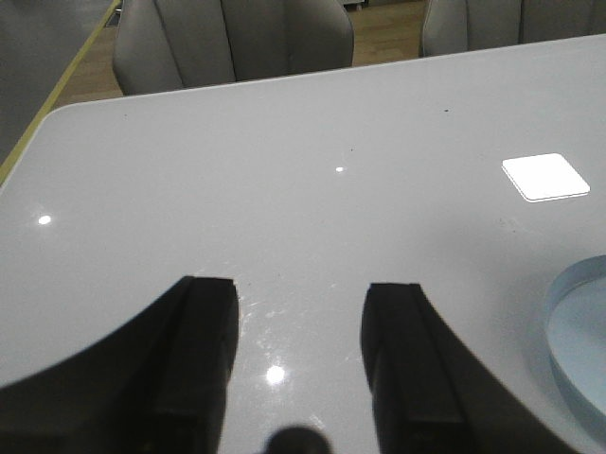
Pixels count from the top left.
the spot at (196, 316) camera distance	9.8 cm.
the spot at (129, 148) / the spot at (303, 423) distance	48.7 cm.
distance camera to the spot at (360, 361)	38.9 cm.
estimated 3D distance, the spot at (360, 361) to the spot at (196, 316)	31.8 cm.
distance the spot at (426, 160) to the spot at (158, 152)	37.5 cm.
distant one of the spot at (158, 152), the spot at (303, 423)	The spot at (158, 152).
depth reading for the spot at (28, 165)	67.5 cm.
